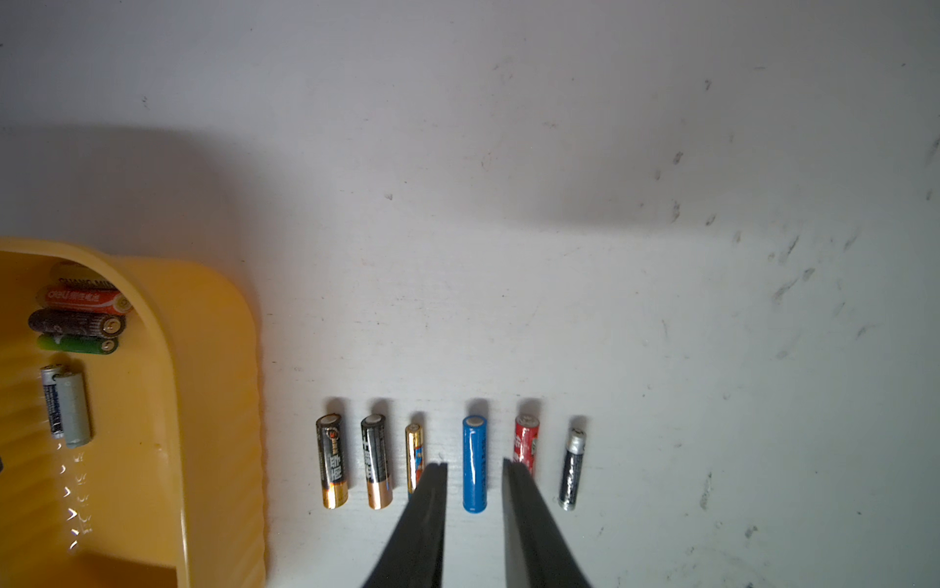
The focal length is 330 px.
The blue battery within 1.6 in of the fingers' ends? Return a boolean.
false

